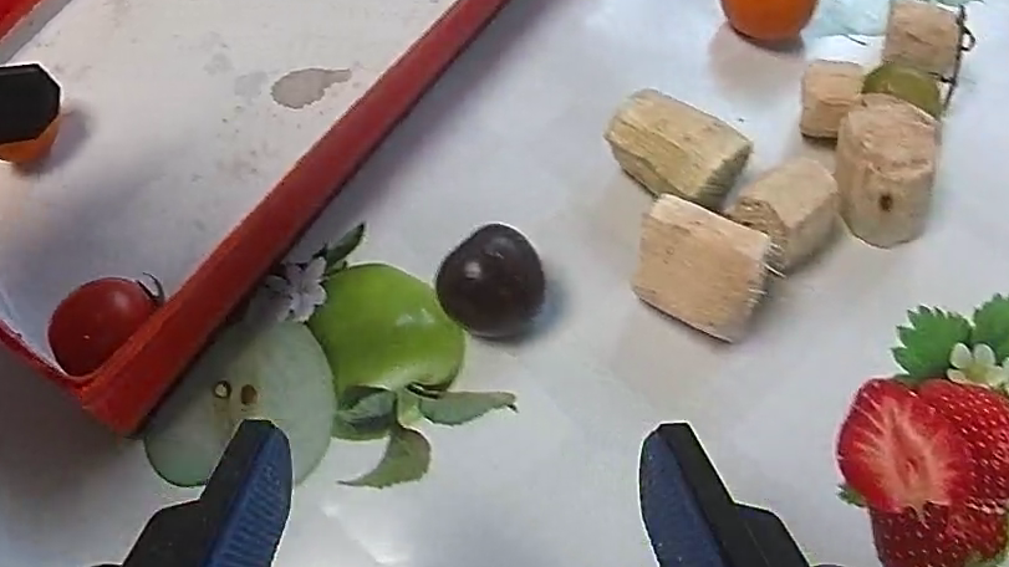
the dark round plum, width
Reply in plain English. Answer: For the dark round plum, the width is 2.7 cm.
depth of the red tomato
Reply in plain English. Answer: The red tomato has a depth from the camera of 18.6 cm.
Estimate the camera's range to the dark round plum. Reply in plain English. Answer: The dark round plum sits 18.9 cm from the camera.
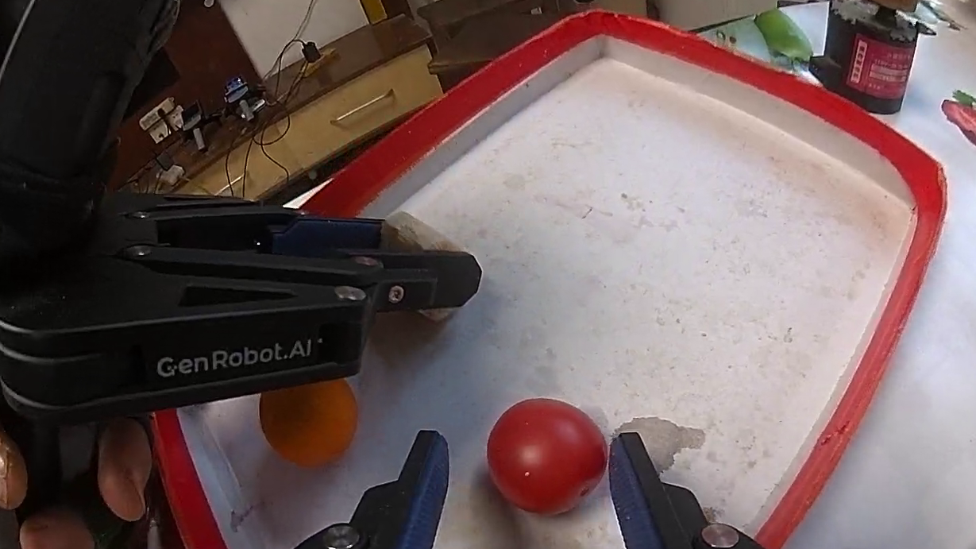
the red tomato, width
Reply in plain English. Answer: For the red tomato, the width is 3.2 cm.
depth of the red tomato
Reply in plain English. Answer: The red tomato has a depth from the camera of 12.2 cm.
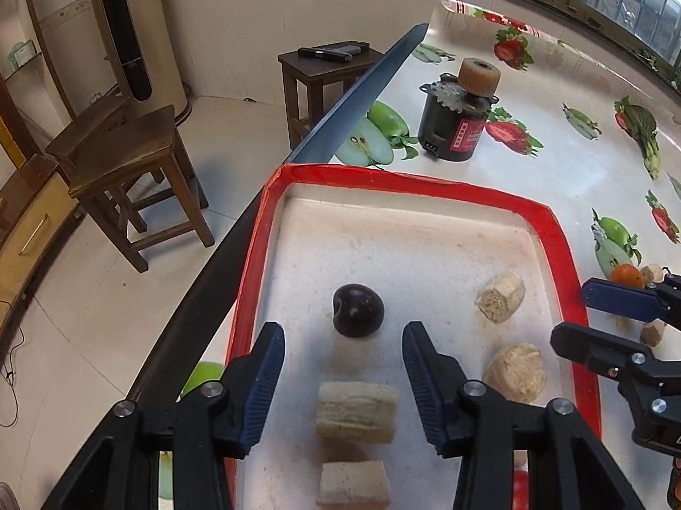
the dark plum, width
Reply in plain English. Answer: For the dark plum, the width is 2.6 cm.
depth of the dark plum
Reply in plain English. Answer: The dark plum has a depth from the camera of 14.8 cm.
